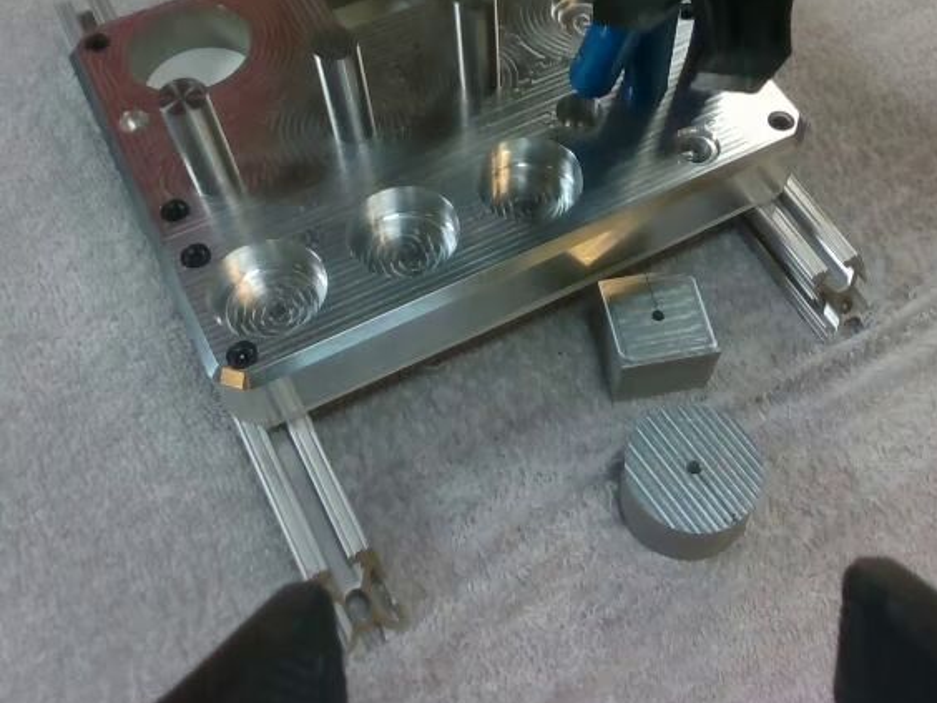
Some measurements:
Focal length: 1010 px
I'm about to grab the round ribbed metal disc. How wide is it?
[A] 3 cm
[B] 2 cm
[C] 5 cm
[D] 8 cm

[C] 5 cm

